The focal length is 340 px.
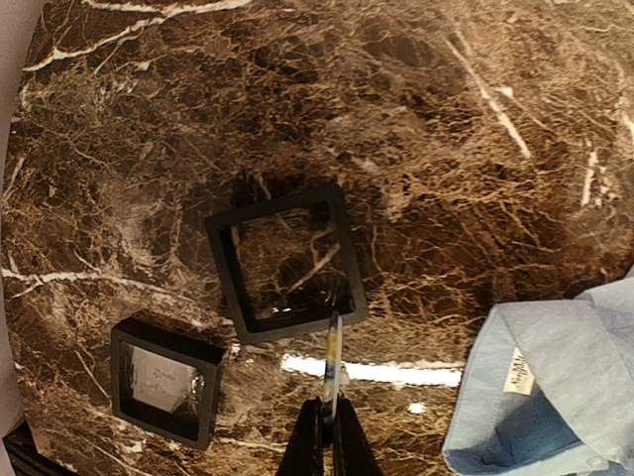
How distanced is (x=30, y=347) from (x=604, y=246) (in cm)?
44.1

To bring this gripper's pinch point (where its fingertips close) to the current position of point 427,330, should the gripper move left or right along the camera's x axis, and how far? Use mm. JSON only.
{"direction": "right", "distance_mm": 64}

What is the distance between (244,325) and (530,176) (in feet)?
0.605

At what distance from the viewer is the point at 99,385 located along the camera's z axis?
0.199m

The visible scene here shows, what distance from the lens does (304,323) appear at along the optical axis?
0.166m

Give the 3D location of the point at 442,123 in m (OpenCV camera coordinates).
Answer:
(0.072, -0.062, 0.172)

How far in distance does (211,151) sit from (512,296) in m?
0.196

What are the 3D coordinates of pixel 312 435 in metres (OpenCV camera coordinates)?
(0.000, 0.046, 0.070)

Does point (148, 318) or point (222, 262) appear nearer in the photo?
point (222, 262)

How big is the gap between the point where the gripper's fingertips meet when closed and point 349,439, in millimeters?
26

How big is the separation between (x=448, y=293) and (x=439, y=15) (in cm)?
16.6

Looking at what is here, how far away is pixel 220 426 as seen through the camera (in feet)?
0.645

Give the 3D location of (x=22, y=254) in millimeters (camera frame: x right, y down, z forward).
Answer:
(-220, 14, 192)

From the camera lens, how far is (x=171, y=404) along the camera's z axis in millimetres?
186

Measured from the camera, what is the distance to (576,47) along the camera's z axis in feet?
0.527

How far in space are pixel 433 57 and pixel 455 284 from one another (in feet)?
0.430

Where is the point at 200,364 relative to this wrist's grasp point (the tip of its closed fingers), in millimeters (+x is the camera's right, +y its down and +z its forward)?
(-64, 16, 79)

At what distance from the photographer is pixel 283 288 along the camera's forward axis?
0.184 metres

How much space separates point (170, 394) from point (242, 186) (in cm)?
13.5

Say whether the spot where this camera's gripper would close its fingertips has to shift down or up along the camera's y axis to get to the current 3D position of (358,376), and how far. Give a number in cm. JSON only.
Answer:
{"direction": "down", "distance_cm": 2.8}

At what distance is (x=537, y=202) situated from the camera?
0.174m

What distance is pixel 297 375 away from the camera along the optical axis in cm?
19.0

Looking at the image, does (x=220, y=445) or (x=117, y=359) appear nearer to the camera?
(x=117, y=359)

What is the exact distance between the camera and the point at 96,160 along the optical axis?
0.598 ft
